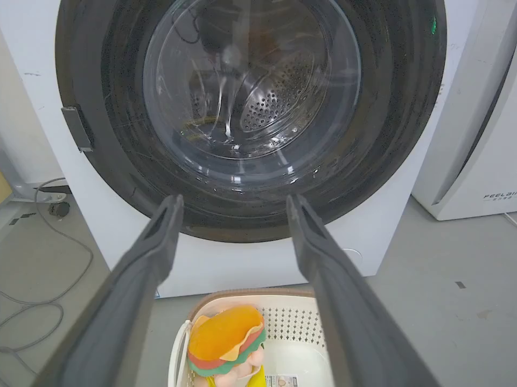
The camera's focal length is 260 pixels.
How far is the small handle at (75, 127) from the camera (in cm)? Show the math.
Real size ≈ 6.2 cm
Edge pixels: (67, 106), (86, 152)
Size in the image = √((86 - 67)² + (152 - 106)²) = 50 px
Distance from the camera = focal length · real size / size in the image = 260 · 6.2 / 50 = 32.2 cm
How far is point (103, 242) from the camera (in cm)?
49.8
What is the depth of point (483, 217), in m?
0.802
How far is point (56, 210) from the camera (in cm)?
91.3
